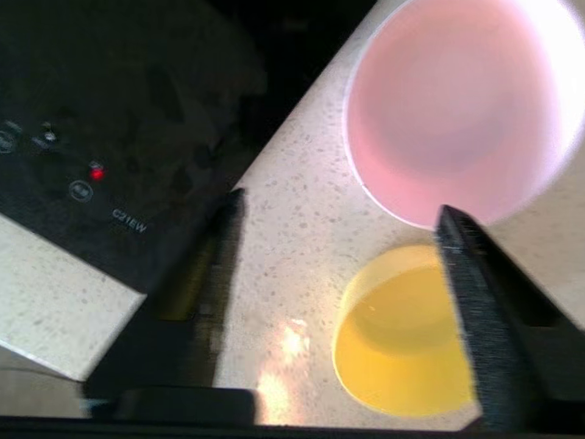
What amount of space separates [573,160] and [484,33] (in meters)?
0.11

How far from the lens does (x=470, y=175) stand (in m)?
0.24

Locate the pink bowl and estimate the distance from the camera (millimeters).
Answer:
[462,103], 234 millimeters

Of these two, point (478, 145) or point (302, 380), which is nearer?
point (478, 145)

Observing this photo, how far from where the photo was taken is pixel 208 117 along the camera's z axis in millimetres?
226

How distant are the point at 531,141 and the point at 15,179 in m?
0.30

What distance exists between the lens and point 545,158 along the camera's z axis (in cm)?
20.6

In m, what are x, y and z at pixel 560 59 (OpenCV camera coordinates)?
(0.138, -0.082, 0.198)

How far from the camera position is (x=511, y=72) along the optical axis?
0.22 meters

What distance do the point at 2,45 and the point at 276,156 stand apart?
0.499ft

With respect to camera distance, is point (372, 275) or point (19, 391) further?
point (19, 391)

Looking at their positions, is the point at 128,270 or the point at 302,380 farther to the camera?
the point at 302,380

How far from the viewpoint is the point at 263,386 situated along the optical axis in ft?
1.03

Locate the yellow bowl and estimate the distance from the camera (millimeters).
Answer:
[395, 341], 290 millimeters

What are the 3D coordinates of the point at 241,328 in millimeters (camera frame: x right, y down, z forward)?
(-38, 80, 292)

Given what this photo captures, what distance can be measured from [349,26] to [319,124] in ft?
0.18

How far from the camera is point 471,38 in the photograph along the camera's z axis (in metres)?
0.22

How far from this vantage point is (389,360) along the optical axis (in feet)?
0.93

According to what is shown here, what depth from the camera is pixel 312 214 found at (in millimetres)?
258
